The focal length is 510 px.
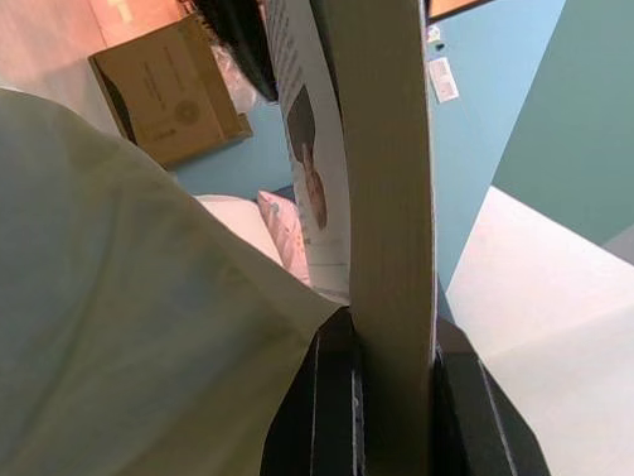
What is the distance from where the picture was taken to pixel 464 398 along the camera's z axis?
70 mm

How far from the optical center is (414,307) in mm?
75

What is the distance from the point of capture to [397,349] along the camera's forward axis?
7.8 cm

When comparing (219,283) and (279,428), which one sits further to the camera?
(219,283)

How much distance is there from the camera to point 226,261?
13.6 centimetres

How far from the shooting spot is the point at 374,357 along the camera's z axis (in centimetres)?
8.2

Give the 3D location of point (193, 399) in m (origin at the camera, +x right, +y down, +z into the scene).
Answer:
(-0.029, 0.038, 0.120)

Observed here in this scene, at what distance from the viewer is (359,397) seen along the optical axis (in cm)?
7.2

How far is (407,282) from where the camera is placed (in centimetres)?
7.5

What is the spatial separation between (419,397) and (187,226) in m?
0.090

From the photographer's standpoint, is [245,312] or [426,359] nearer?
[426,359]

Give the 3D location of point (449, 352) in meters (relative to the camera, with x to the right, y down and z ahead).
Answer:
(0.020, 0.018, 0.077)

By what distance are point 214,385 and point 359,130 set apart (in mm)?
73

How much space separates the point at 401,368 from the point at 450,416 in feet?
0.036

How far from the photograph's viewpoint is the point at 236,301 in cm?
12.9

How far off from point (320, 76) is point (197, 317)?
0.065m

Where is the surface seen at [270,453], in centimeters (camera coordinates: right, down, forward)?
(-0.6, 2.9, 6.8)

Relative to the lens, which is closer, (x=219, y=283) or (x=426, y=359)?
(x=426, y=359)

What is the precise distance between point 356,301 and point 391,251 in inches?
0.47

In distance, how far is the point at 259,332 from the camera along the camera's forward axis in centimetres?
12.5
